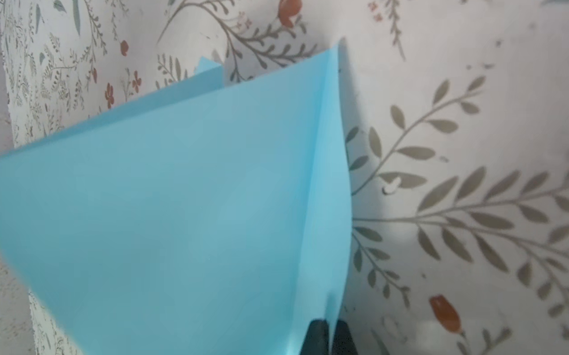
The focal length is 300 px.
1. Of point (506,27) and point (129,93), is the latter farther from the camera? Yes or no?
Yes.
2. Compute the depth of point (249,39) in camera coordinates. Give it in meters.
0.12
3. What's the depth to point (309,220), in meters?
0.11
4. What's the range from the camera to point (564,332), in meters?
0.06
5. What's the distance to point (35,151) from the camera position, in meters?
0.07
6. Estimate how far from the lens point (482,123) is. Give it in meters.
0.06
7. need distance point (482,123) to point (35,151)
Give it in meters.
0.10
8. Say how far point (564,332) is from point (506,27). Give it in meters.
0.06
